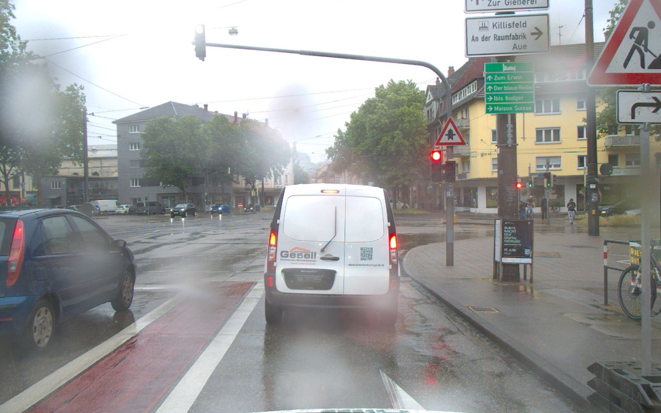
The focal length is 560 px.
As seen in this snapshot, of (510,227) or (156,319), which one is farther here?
(510,227)

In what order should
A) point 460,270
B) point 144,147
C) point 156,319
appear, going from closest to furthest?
point 156,319
point 460,270
point 144,147

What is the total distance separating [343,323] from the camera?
6721 mm

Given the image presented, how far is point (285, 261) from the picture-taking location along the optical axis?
687cm

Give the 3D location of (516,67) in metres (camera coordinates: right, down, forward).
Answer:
(3.73, -2.67, 11.46)

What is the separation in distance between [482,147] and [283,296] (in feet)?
21.8

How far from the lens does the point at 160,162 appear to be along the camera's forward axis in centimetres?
7596

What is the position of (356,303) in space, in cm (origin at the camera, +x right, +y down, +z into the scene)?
(25, 117, 682)

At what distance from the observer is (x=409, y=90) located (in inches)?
477

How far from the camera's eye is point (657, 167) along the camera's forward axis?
53.5 metres

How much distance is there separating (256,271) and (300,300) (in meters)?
0.64

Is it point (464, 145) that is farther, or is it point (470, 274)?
point (464, 145)

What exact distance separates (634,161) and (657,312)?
2105 inches

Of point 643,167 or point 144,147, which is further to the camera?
point 144,147

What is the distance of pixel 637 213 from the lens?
34500 mm

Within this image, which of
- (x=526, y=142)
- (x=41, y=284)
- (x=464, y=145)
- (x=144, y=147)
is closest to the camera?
(x=41, y=284)

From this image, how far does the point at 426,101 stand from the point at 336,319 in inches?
258

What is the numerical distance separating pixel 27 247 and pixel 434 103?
28.3 ft

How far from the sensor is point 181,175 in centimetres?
7850

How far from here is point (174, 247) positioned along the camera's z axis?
19.8 meters

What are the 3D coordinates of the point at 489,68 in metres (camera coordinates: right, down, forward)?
(3.17, -2.65, 11.47)

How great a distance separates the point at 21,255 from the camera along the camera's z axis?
5521mm

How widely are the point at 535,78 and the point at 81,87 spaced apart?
76.9 m
